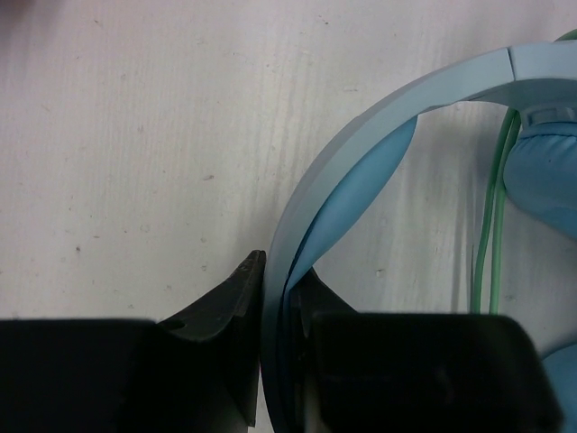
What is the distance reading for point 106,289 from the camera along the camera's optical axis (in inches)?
6.64

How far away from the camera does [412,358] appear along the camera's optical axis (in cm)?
3.1

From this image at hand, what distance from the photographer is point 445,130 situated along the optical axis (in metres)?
0.165

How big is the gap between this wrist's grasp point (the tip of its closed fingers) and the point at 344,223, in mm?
48

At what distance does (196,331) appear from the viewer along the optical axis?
0.223 feet

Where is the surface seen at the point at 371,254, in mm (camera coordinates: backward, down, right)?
(-168, 16, 38)

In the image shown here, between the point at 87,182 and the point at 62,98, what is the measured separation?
0.041 m

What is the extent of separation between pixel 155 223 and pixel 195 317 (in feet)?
0.330

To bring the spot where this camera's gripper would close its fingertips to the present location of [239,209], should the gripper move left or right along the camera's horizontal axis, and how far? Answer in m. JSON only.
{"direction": "left", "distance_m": 0.019}

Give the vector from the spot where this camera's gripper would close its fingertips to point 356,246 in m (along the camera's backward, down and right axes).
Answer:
(-0.018, -0.004, 0.037)

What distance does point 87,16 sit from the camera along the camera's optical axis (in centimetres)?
16.5

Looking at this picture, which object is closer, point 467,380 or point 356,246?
point 467,380

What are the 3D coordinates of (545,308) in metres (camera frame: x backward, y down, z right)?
(-0.168, 0.042, 0.123)

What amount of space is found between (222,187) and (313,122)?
0.173 feet

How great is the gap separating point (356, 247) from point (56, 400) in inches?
5.80

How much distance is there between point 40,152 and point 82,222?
39 millimetres

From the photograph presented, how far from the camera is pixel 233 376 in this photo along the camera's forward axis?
0.071 metres

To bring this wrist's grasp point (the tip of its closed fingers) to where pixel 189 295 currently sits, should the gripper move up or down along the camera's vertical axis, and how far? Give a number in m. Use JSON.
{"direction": "down", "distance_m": 0.019}

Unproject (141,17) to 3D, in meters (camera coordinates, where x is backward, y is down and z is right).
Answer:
(-0.165, -0.096, -0.071)

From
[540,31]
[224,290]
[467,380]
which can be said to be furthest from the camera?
[540,31]

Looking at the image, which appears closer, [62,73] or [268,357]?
[268,357]

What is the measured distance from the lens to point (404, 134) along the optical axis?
10.7cm

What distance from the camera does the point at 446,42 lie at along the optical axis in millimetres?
164

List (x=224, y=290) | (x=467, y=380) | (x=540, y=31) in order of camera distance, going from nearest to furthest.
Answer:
(x=467, y=380) → (x=224, y=290) → (x=540, y=31)

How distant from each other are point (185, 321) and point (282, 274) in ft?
0.118

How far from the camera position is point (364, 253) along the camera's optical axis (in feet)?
0.550

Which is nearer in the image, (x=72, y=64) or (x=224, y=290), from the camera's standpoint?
(x=224, y=290)
